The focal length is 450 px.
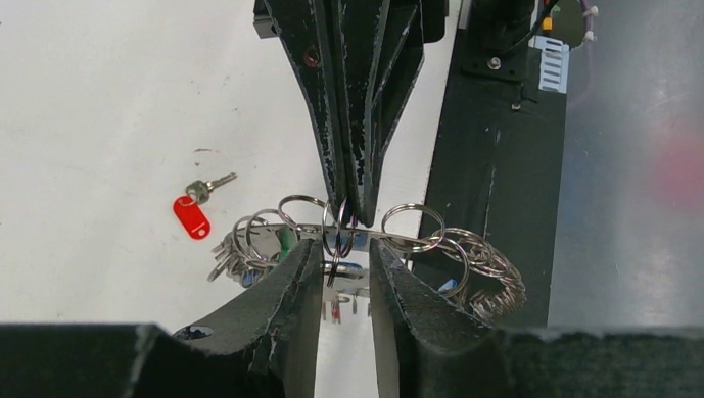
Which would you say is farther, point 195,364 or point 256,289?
point 256,289

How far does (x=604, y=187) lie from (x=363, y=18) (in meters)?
0.410

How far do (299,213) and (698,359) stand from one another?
410mm

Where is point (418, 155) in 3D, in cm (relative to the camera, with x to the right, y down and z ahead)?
(6.8, -4.5, 45.7)

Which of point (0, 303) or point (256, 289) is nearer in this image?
point (256, 289)

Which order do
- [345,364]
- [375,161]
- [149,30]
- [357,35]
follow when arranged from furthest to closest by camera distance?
[149,30] → [345,364] → [375,161] → [357,35]

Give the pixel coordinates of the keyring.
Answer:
(400,240)

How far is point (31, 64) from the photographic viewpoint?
0.488m

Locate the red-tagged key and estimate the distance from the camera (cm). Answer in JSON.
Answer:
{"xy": [192, 214], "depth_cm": 43.2}

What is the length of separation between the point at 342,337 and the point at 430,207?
149 mm

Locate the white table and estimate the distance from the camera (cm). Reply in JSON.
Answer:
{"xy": [63, 98], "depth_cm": 47.5}

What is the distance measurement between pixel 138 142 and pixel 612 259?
0.487 meters

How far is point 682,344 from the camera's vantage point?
33 millimetres

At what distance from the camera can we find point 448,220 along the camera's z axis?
43.4 cm

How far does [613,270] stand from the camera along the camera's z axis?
419 mm

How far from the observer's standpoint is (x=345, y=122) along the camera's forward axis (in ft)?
0.446

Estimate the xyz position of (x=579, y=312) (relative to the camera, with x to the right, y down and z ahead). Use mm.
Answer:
(209, 104, 406)

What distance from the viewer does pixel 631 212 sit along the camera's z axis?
1.435ft

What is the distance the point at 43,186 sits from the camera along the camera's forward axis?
0.444 meters

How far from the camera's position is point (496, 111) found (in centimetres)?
47.2
